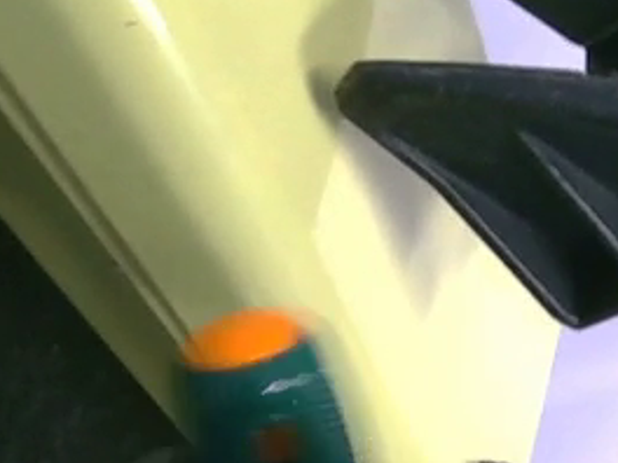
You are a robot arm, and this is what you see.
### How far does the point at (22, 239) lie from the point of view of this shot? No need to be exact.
26 centimeters.

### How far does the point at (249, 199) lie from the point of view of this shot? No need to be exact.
17 centimeters.

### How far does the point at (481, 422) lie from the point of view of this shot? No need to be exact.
27 centimeters.

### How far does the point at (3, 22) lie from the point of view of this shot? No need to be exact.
15 centimeters.

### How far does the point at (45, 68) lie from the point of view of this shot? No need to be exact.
16 centimeters.

